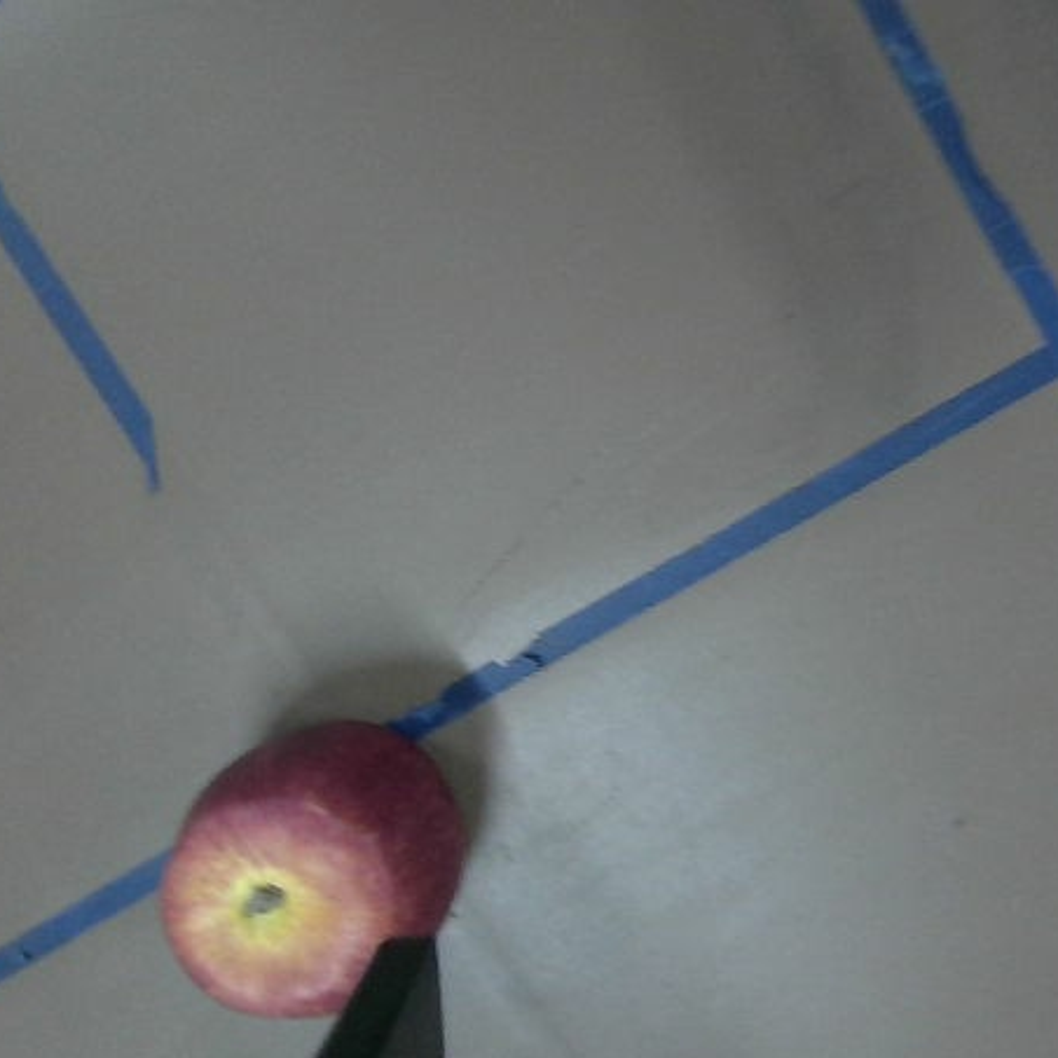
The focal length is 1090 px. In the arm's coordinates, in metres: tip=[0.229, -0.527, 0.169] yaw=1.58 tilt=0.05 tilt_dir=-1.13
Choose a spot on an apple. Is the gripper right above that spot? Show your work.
Apple: pixel (321, 843)
Where the gripper would land: (750, 681)
Offset right in the picture ~ -0.111 m
Offset up in the picture ~ -0.028 m
Picture right, in the arm's axes = (cos(yaw), sin(yaw)) = (cos(1.58), sin(1.58)) = (-0.009, 1.000)
Picture up, in the arm's axes = (-sin(yaw), cos(yaw)) = (-1.000, -0.009)
Move = offset right * picture right + offset up * picture up = -0.111 * (-0.009, 1.000) + (-0.028) * (-1.000, -0.009) = (0.029, -0.111) m
New position = tip + move = (0.229, -0.527) + (0.029, -0.111) = (0.258, -0.638) m
Distance to move = sqrt(0.029**2 + (-0.111)**2) = 0.115 m
Lined up (within 0.02 m)? 0.115 >= 0.02, so no
